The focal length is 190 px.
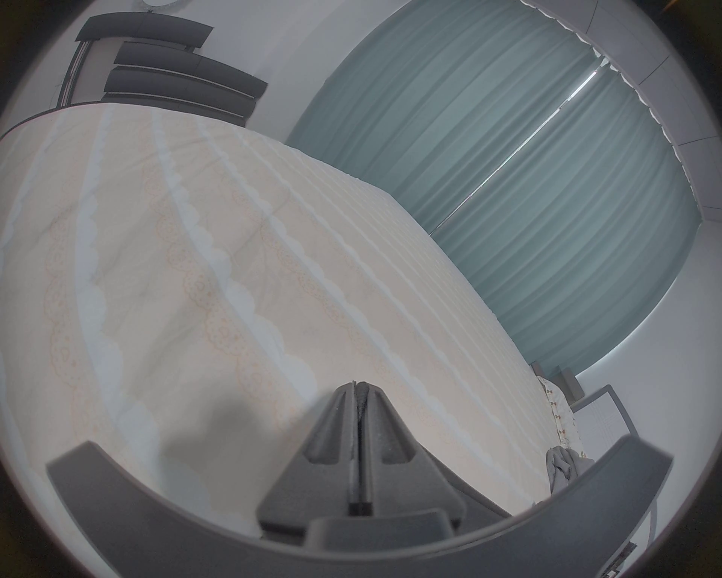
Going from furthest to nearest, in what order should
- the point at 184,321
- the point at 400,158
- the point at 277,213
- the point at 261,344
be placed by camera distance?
the point at 400,158 → the point at 277,213 → the point at 261,344 → the point at 184,321

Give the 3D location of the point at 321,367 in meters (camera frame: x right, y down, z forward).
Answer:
(-0.024, 0.049, 0.118)

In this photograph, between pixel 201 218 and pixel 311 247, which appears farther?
pixel 311 247

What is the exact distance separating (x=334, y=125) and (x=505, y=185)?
1440mm

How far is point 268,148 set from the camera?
314 millimetres

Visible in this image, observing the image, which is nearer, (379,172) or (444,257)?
(444,257)

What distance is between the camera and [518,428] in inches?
10.31

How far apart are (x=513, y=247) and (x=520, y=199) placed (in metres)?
0.320

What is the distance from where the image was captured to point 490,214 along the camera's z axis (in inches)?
42.59

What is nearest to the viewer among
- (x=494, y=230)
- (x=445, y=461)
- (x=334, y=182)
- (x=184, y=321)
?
(x=184, y=321)

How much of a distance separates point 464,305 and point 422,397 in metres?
0.427

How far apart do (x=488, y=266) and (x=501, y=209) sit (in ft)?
1.280

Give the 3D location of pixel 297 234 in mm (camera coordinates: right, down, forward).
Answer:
(-65, -56, 193)

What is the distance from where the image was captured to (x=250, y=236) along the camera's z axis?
0.146 meters

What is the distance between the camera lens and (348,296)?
18.4 centimetres

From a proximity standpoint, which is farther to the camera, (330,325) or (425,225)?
(425,225)

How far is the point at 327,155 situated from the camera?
151.6cm

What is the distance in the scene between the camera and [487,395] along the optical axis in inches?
9.94

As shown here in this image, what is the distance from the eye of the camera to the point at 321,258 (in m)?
0.194

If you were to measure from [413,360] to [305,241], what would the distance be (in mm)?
164

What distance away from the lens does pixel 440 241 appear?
128.0cm

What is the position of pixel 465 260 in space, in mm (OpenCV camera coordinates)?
(724, -197, 1235)

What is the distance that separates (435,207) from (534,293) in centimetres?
92.3
